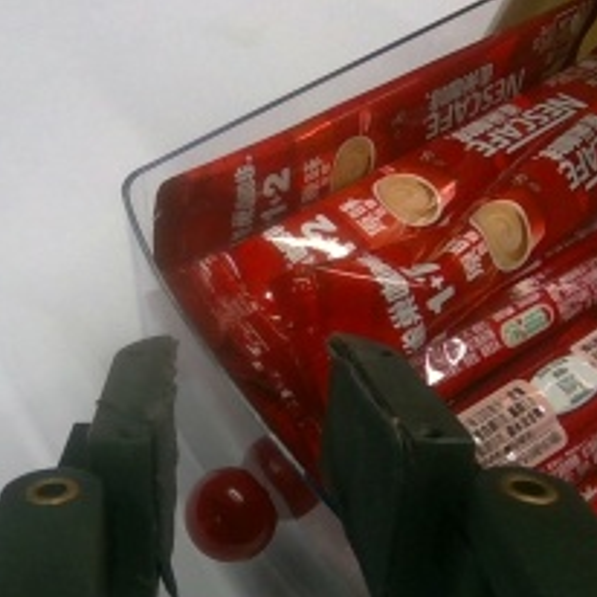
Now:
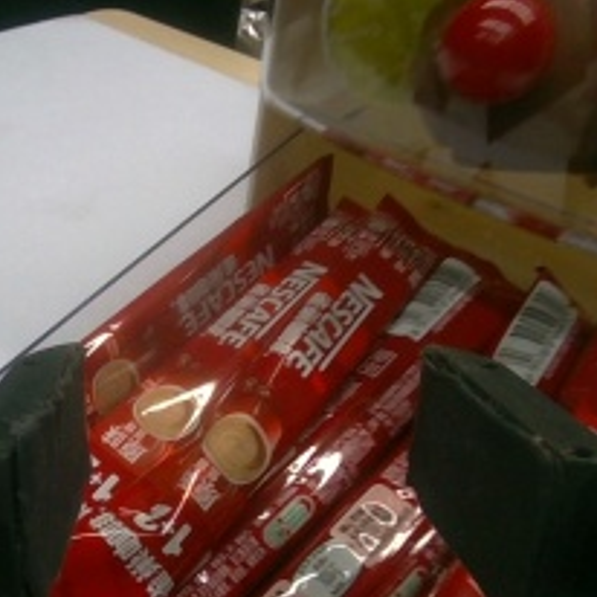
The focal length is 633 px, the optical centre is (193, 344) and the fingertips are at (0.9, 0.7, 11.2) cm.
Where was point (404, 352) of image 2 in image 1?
out of view
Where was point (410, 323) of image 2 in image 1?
out of view
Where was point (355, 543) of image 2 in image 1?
out of view
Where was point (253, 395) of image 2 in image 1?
[524, 188]
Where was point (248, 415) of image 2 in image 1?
[518, 204]
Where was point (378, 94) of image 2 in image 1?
out of view
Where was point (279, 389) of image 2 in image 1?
[548, 192]
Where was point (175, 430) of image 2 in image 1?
[416, 216]
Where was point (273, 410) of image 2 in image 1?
[540, 209]
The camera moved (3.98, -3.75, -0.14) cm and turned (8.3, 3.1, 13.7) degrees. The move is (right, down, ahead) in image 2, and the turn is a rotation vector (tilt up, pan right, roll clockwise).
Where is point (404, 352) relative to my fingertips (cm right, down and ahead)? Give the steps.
Match in image 1: out of view, so can't triangulate
Depth by eye ≈ 15.5 cm
Right of the camera = (x − centre x) × depth ÷ focal length = (404 − 193) × 15.5 ÷ 633 = 5.2 cm
Down from the camera = (y − centre y) × depth ÷ focal length = (352 − 344) × 15.5 ÷ 633 = 0.2 cm
Offset = (right, down, depth) − fingertips = (5.2, 0.2, 15.5) − (0.9, 0.7, 11.2) = (4.3, -0.5, 4.3) cm
Between the fingers? no
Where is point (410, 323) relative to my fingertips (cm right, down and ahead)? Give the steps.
Match in image 1: out of view, so can't triangulate
Depth by eye ≈ 16.1 cm
Right of the camera = (x − centre x) × depth ÷ focal length = (410 − 193) × 16.1 ÷ 633 = 5.5 cm
Down from the camera = (y − centre y) × depth ÷ focal length = (323 − 344) × 16.1 ÷ 633 = -0.5 cm
Offset = (right, down, depth) − fingertips = (5.5, -0.5, 16.1) − (0.9, 0.7, 11.2) = (4.6, -1.2, 4.9) cm
Between the fingers? no
